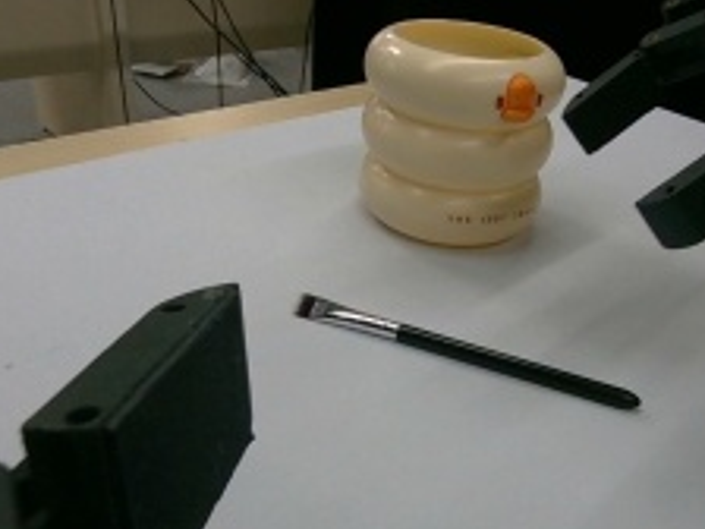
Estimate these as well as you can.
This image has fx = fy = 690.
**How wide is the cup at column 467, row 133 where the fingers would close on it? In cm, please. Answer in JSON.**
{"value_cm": 9.6}

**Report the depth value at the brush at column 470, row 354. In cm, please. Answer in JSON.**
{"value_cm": 28.8}

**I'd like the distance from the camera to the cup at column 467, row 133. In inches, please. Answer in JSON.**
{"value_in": 13.1}

